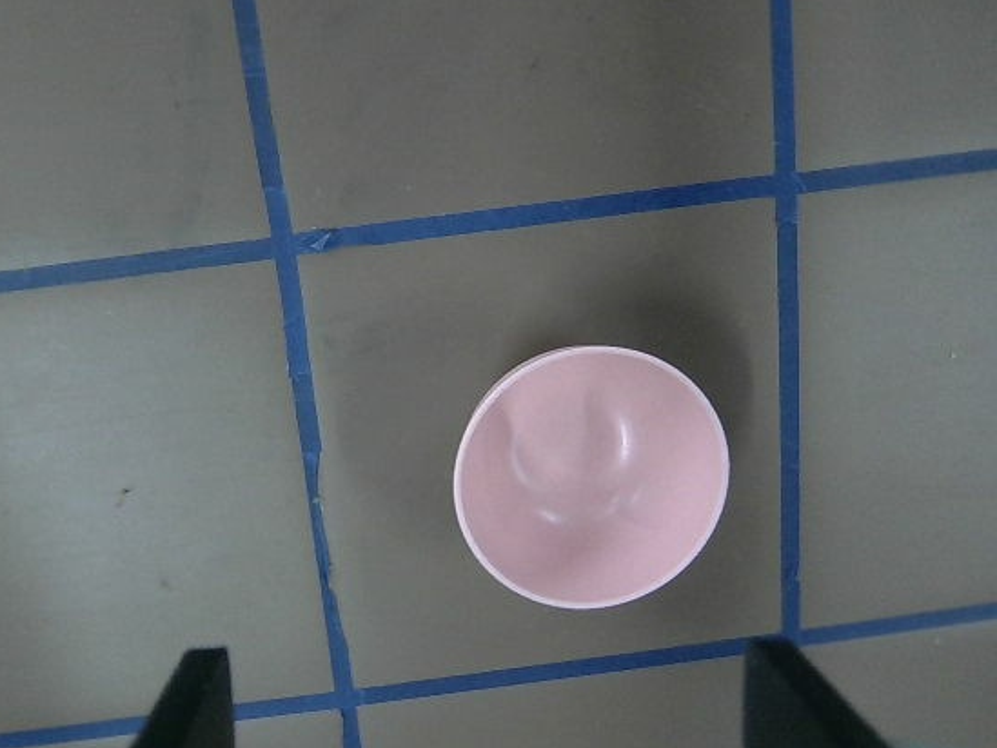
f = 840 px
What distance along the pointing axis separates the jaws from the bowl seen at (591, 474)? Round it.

Roughly 10 inches ahead of the tips.

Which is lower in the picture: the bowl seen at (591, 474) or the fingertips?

The fingertips are lower in the picture.

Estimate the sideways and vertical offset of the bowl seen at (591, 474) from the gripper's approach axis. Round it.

It's 3 inches to the right and 1 inch down.

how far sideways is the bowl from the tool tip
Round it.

Close to 3 inches to the right.

